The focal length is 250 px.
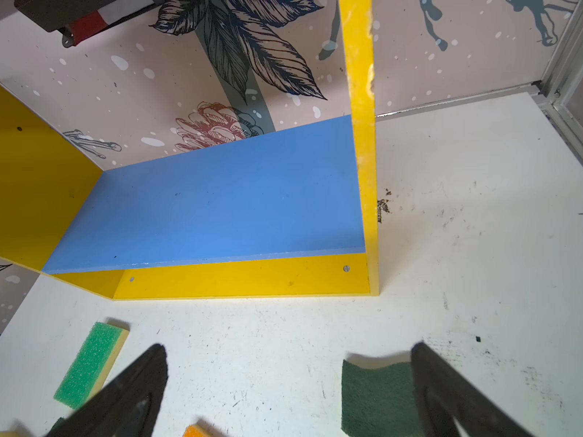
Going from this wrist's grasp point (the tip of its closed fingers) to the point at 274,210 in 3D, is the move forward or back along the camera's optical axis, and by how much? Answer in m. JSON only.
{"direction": "forward", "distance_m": 0.205}

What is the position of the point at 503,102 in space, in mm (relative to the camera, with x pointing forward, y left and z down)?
(461, -397, -204)

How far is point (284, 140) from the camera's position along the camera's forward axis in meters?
0.362

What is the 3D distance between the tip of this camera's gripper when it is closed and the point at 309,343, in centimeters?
27.7

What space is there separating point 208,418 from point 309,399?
142 millimetres

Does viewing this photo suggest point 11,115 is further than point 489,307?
Yes

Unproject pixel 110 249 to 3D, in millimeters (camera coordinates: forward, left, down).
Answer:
(356, 264, 42)

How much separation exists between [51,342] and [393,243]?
67.4cm

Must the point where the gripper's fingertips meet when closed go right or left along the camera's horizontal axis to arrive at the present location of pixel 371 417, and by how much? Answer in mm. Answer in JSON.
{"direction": "right", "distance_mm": 89}

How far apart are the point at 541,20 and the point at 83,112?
100.0cm

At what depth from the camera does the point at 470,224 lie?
14.40 inches

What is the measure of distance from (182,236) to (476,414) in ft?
1.070

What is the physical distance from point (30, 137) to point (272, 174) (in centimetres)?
39.3

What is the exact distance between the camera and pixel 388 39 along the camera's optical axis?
1.511 feet

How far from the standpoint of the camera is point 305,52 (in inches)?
19.39

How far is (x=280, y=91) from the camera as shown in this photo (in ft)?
1.833

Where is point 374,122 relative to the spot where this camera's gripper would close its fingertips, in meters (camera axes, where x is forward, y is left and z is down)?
(0.036, -0.046, -0.097)

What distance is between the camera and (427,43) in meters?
0.458

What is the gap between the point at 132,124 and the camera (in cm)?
66.1

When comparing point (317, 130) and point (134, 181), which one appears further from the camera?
point (134, 181)

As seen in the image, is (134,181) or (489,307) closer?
(489,307)

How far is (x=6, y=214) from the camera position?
1.139 ft

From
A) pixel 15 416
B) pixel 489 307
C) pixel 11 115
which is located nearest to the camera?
pixel 489 307

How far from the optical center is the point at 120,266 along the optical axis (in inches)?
13.21

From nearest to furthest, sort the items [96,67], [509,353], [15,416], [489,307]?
[509,353] < [489,307] < [15,416] < [96,67]

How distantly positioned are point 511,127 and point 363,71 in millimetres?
481

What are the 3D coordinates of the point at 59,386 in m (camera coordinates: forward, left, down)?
(0.405, 0.383, 0.260)
